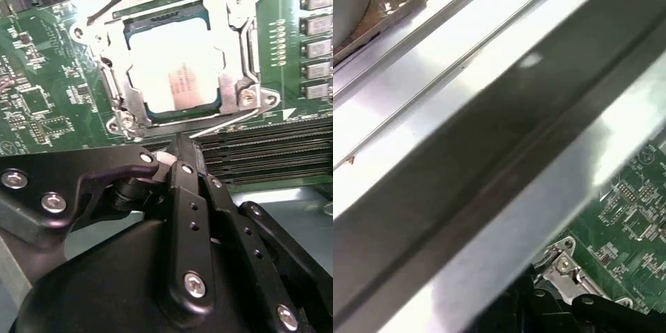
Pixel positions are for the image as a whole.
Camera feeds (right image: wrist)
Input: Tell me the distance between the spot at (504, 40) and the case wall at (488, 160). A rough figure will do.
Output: Looks like 21 cm.
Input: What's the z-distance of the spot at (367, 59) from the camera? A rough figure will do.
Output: About 21 cm from the camera.
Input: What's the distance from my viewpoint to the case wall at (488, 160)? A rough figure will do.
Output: That's 3 cm.
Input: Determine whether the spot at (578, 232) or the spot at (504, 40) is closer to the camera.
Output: Looks like the spot at (578, 232).
